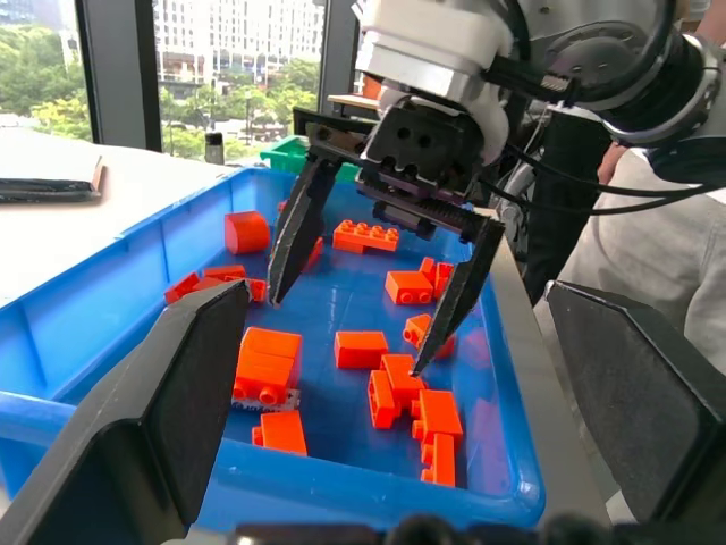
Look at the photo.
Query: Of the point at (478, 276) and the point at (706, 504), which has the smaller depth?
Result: point at (706, 504)
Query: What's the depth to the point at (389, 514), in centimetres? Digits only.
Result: 14.1
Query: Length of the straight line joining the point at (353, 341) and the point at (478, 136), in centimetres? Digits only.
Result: 14.3
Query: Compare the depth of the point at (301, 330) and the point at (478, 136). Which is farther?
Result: point at (301, 330)
